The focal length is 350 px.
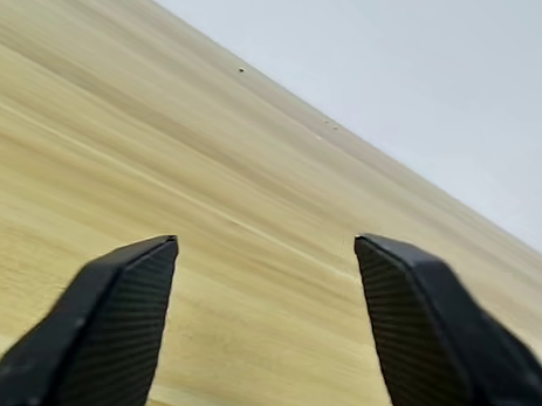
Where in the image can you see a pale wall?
[438, 4]

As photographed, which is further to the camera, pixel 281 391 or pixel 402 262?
pixel 281 391

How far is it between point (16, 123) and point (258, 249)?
0.15 metres

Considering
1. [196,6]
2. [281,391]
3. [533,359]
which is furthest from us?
[196,6]

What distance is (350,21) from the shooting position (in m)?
0.52

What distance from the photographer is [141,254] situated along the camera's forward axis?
76mm

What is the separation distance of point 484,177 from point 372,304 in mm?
665

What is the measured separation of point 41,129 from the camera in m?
0.19

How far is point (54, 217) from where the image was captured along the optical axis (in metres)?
0.15

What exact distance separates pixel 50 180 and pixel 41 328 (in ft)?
0.44

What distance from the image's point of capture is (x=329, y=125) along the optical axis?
59.2 centimetres

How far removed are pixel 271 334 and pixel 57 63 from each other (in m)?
0.23

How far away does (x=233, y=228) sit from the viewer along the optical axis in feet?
0.73

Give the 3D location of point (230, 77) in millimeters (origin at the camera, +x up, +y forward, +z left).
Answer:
(171, 479, 56)

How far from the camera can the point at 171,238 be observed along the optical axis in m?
0.10

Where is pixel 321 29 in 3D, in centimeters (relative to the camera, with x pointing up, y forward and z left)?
(25.5, 52.4, -7.3)

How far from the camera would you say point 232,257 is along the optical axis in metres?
0.20

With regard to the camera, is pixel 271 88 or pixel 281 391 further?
pixel 271 88
